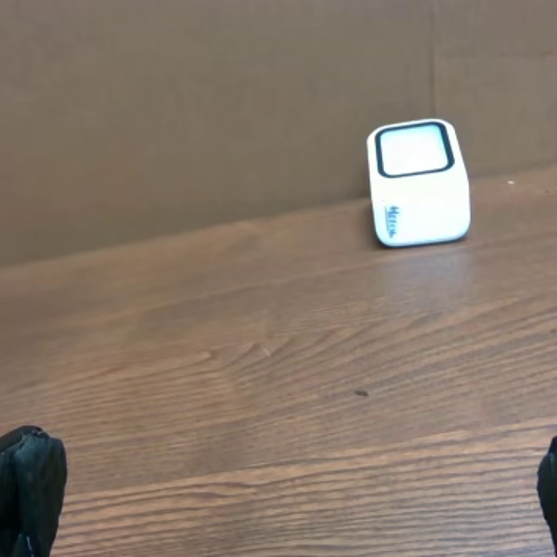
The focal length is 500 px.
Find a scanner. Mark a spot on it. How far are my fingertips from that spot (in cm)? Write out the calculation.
Where the fingertips would meet: pixel (293, 457), depth ≈ 9.5 cm
Scanner: pixel (420, 183), depth ≈ 47.1 cm
Ahead = object depth − fingertip depth = 47.1 − 9.5 = 37.6 cm
Right of the fingertips ≈ 11.5 cm
Down from the fingertips ≈ -12.4 cm
Distance = √(ahead² + right² + down²) = √(37.6² + 11.5² + (-12.4)²) = 41.2 cm
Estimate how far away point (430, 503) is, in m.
0.265
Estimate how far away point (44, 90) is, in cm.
58.5
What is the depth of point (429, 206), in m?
0.473
